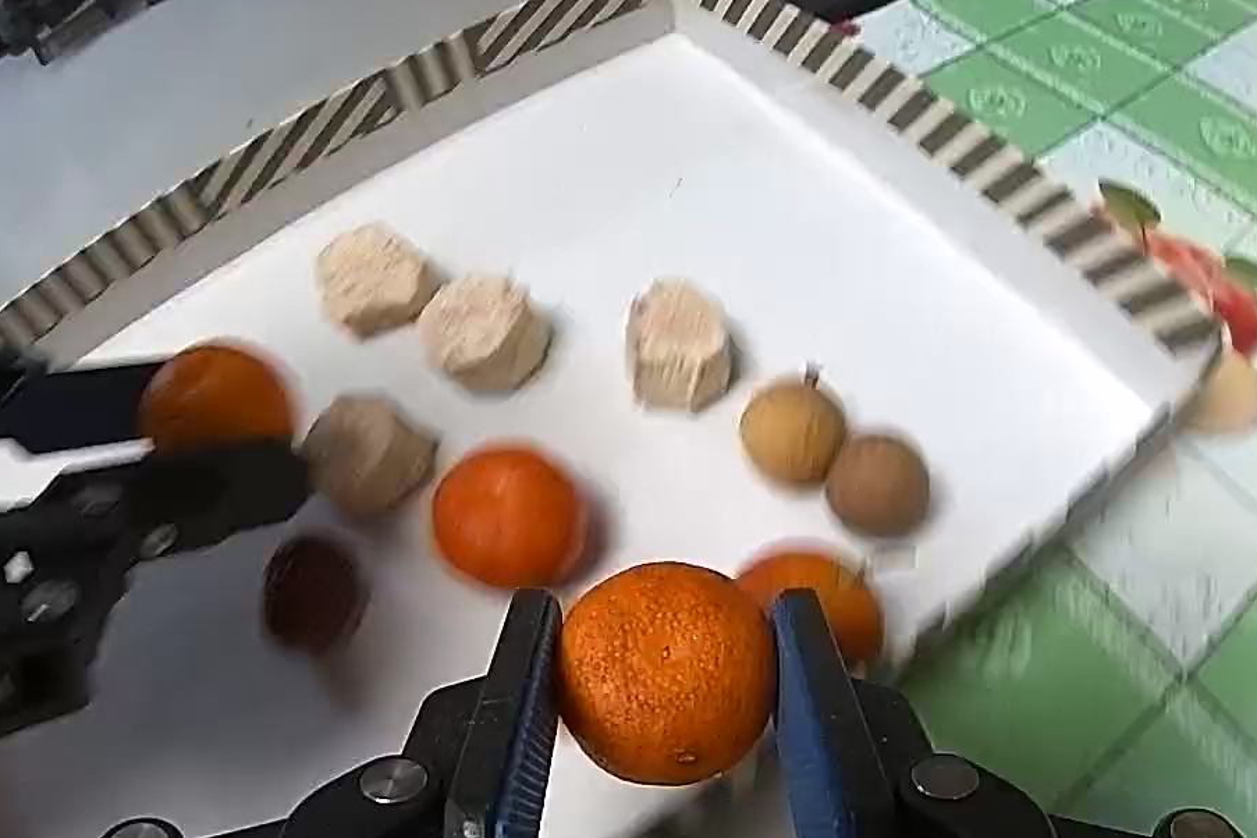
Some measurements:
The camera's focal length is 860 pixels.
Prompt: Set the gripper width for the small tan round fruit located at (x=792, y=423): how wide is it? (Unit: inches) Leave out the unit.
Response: 0.9

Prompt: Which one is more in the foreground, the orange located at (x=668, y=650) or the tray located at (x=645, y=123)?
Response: orange

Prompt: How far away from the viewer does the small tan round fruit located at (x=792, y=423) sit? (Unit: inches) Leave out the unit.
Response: 7.0

